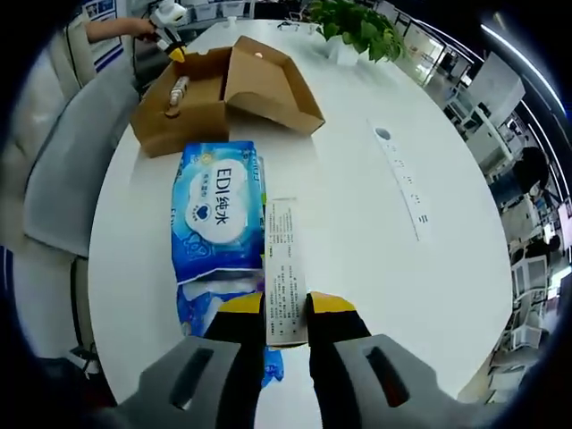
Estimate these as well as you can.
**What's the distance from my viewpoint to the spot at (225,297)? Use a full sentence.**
The spot at (225,297) appears at a camera distance of 0.154 metres.

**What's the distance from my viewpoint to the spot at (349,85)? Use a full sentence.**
The spot at (349,85) appears at a camera distance of 0.453 metres.

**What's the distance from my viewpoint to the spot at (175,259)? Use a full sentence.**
The spot at (175,259) appears at a camera distance of 0.174 metres.

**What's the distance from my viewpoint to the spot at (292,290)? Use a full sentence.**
The spot at (292,290) appears at a camera distance of 0.112 metres.

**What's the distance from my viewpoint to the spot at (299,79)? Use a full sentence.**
The spot at (299,79) appears at a camera distance of 0.341 metres.

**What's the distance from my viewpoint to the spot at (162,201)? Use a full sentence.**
The spot at (162,201) appears at a camera distance of 0.234 metres.

